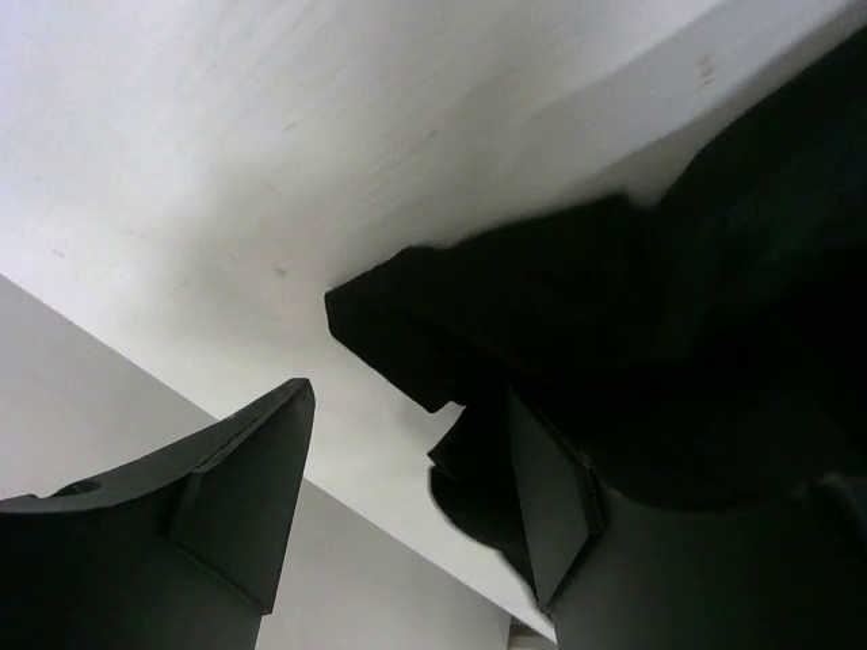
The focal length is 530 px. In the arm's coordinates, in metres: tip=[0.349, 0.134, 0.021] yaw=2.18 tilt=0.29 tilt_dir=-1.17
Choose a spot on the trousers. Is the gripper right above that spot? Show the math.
Trousers: at (610, 325)
Where the gripper would land: (411, 378)
Offset right in the image ~ 0.047 m
Offset up in the image ~ 0.036 m
Image right, in the arm's axes = (cos(yaw), sin(yaw)) = (cos(2.18), sin(2.18)) = (-0.572, 0.820)
Image up, in the arm's axes = (-sin(yaw), cos(yaw)) = (-0.820, -0.572)
Move = offset right * image right + offset up * image up = 0.047 * (-0.572, 0.820) + 0.036 * (-0.820, -0.572) = (-0.056, 0.018) m
Goal = tip + move = (0.349, 0.134) + (-0.056, 0.018) = (0.293, 0.152) m
Distance to move = sqrt((-0.056)**2 + 0.018**2) = 0.059 m
Lined up (within 0.02 m)? 0.059 >= 0.02, so no
